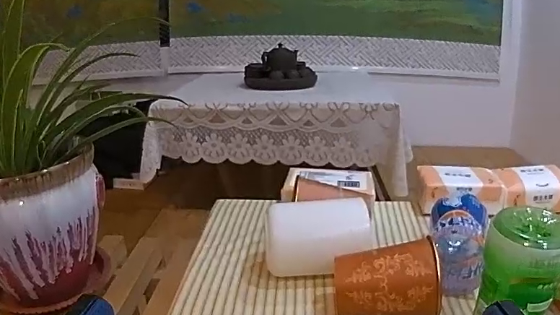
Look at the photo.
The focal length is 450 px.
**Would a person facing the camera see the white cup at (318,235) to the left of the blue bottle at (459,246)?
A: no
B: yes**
A

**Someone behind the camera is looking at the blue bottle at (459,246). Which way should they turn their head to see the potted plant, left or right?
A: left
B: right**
A

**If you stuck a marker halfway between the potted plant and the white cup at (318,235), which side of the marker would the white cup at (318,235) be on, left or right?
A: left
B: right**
B

